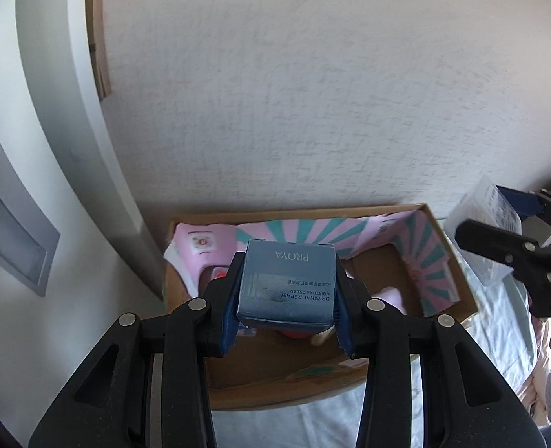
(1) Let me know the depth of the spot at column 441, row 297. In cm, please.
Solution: 24.7 centimeters
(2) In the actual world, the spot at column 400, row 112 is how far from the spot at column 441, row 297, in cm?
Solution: 23.1 centimeters
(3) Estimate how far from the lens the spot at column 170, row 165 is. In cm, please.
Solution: 18.7 centimeters
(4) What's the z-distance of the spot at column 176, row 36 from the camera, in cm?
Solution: 10.5 centimeters
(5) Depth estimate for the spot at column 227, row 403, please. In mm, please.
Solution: 148 millimeters
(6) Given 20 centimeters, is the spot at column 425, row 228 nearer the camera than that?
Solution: no
